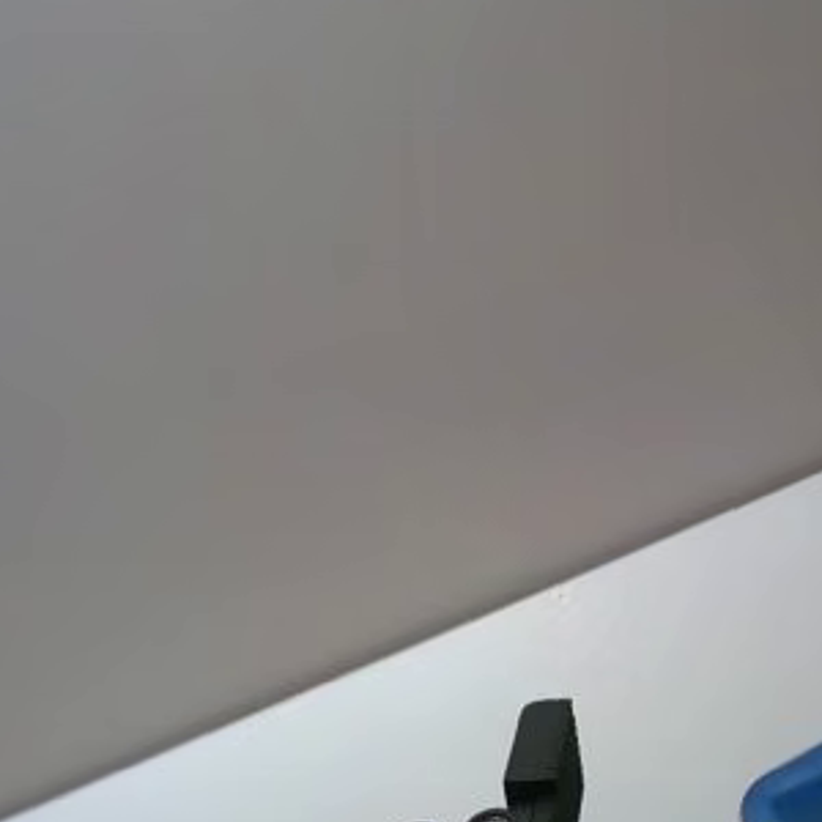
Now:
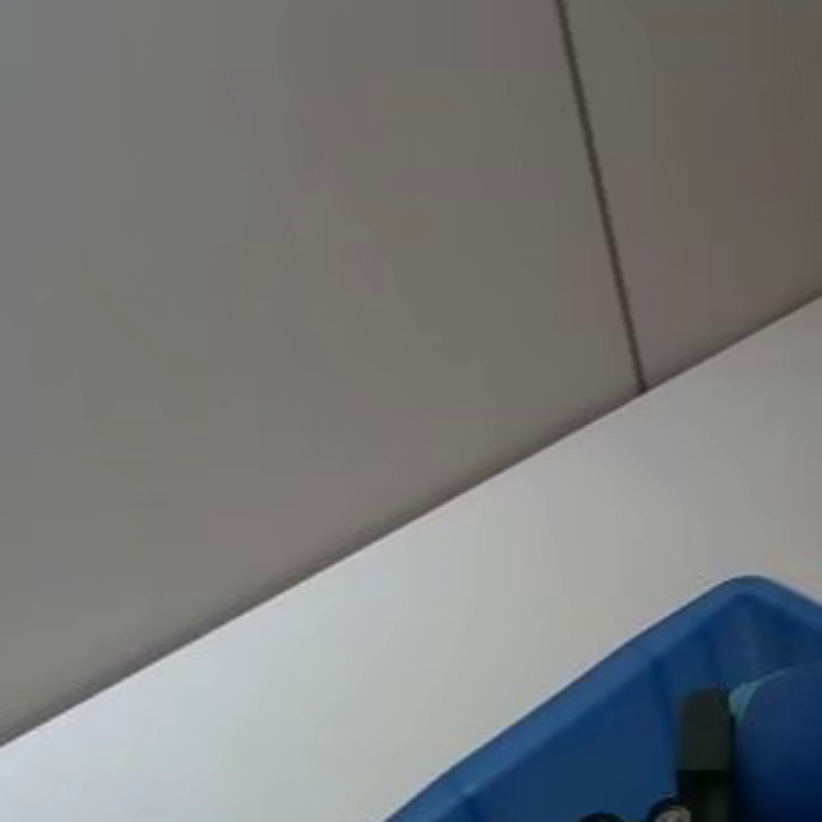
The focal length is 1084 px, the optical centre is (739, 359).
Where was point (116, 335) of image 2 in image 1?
[625, 254]
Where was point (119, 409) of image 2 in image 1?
[624, 321]
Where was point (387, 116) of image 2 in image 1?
out of view
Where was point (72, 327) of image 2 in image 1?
[591, 245]
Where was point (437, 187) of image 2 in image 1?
out of view
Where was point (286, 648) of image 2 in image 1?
[750, 555]
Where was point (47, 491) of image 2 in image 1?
[565, 389]
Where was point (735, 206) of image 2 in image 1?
out of view
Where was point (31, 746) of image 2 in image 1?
[543, 606]
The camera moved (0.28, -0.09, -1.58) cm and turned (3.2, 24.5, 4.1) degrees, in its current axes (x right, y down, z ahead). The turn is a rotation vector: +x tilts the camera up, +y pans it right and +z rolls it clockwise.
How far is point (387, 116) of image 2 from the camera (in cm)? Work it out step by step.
Match in image 1: out of view, so can't triangulate
Depth ≈ 55.8 cm
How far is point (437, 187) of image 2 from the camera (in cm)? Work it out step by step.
Match in image 1: out of view, so can't triangulate
Depth ≈ 58.5 cm
